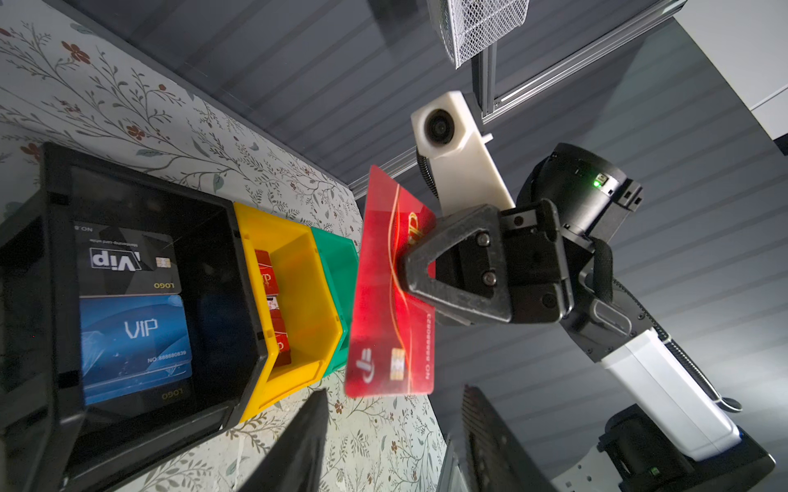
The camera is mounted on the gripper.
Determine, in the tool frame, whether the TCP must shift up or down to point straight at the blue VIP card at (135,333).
down
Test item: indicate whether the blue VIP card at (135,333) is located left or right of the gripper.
left
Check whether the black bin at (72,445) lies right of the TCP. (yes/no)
no
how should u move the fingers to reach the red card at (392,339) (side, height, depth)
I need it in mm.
left: 0, up: 13, forward: 14
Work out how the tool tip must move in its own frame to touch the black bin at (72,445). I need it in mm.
left: 146, down: 44, forward: 11
